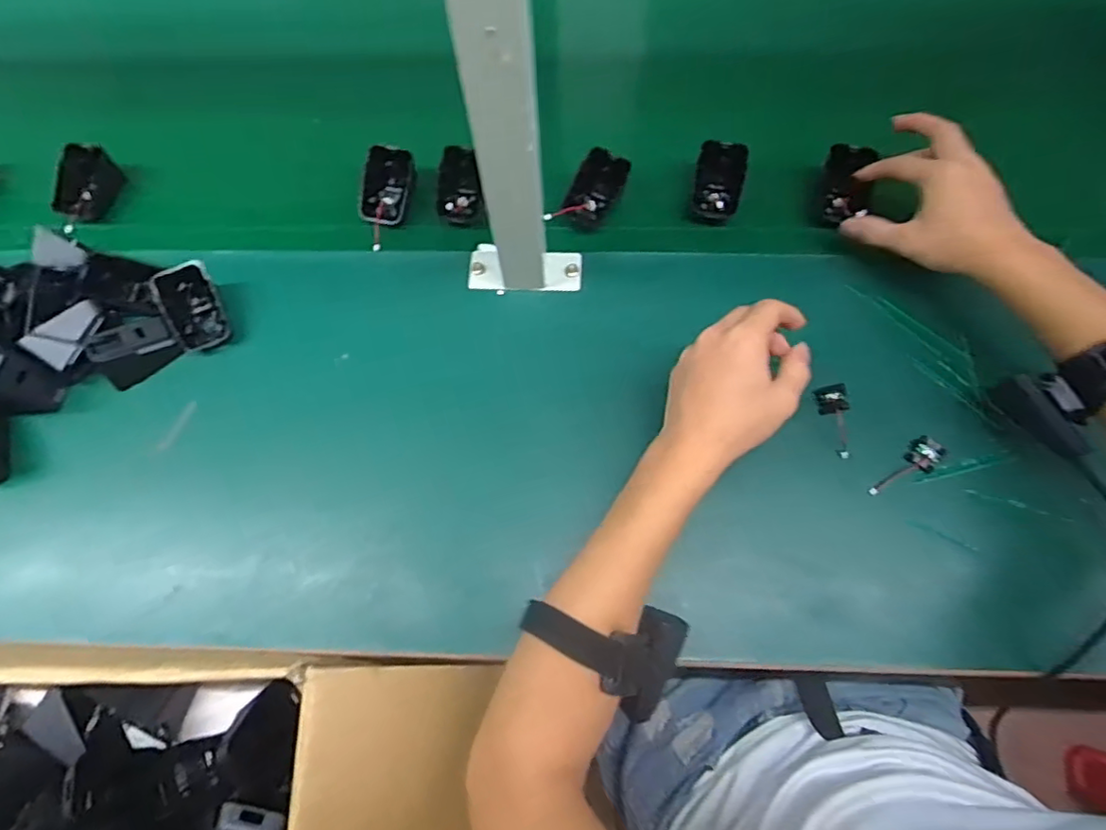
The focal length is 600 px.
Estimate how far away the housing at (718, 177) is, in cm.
57.5
